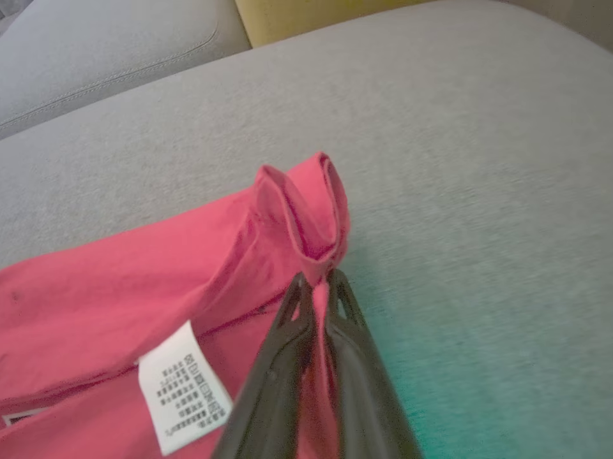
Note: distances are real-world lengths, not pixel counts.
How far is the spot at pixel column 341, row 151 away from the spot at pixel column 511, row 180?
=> 9.7 cm
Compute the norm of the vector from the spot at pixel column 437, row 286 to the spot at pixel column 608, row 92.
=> 18.5 cm
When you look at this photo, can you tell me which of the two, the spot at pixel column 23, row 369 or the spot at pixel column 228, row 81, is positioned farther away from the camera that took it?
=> the spot at pixel column 228, row 81
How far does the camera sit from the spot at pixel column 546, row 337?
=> 11.9 cm
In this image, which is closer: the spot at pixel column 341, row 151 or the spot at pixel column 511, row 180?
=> the spot at pixel column 511, row 180
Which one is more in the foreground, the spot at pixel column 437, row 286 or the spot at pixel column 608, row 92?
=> the spot at pixel column 437, row 286
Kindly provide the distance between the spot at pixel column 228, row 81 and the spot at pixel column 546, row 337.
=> 29.4 cm
